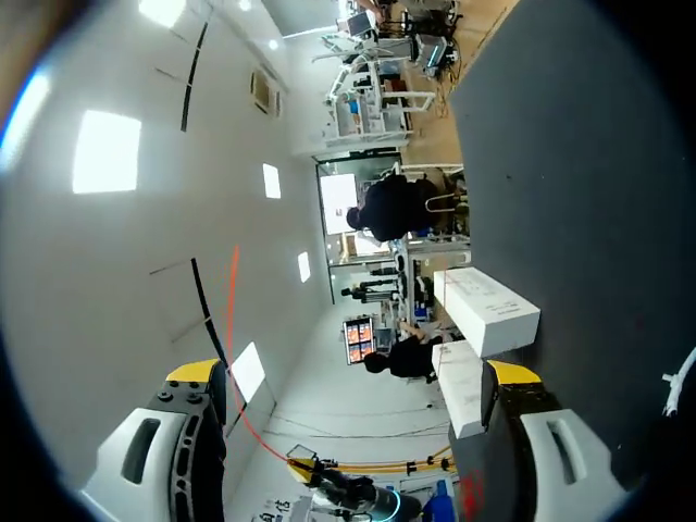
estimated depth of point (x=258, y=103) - 2.80 meters
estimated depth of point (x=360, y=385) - 3.23 meters
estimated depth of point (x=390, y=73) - 3.47 meters
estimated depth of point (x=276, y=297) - 3.53 meters
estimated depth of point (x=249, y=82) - 2.44 meters
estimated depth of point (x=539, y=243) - 0.26 meters
